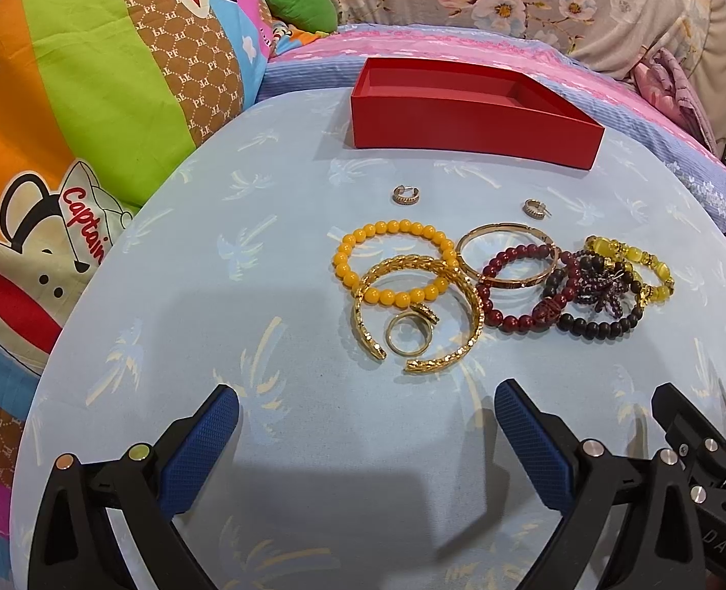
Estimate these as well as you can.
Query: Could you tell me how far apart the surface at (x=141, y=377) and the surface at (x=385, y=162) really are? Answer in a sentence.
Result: Going straight from the surface at (x=141, y=377) to the surface at (x=385, y=162) covers 224 millimetres.
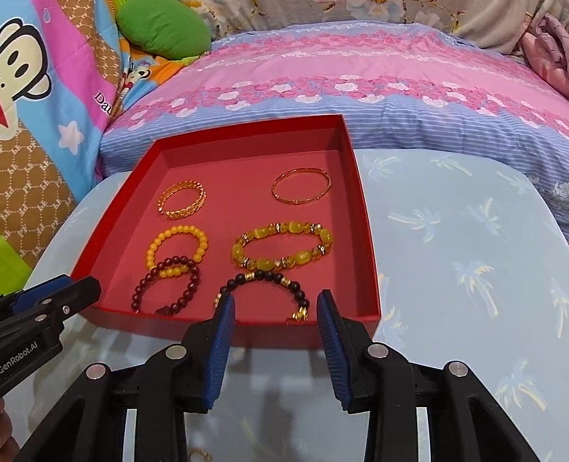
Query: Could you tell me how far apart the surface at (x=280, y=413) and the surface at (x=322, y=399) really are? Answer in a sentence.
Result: Going straight from the surface at (x=280, y=413) to the surface at (x=322, y=399) covers 28 millimetres.
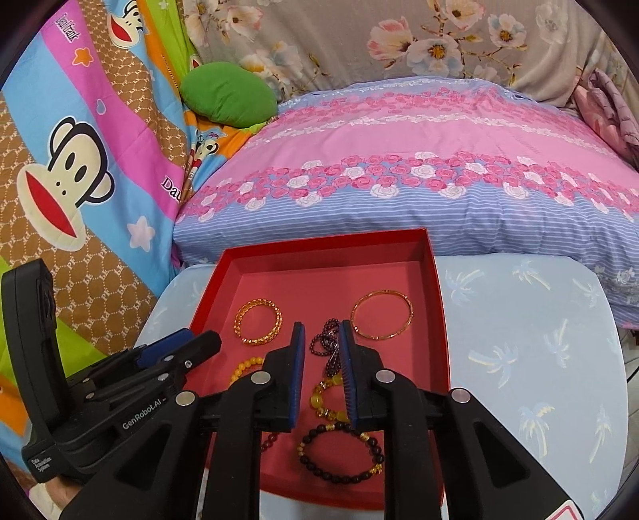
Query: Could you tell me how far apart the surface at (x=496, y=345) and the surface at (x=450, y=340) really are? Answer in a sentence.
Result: Going straight from the surface at (x=496, y=345) to the surface at (x=450, y=340) covers 47 millimetres.
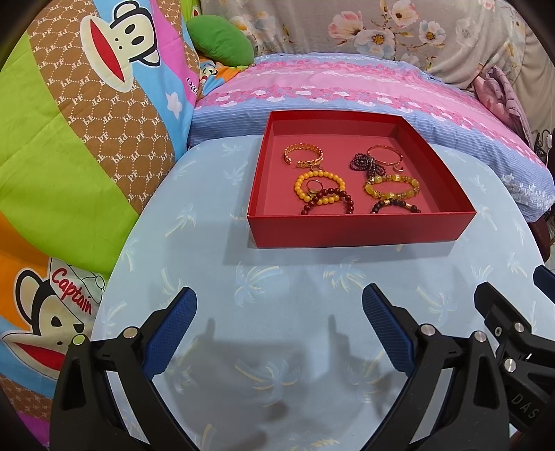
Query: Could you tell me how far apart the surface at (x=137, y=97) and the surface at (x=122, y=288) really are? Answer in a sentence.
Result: Going straight from the surface at (x=137, y=97) to the surface at (x=122, y=288) covers 286 millimetres.
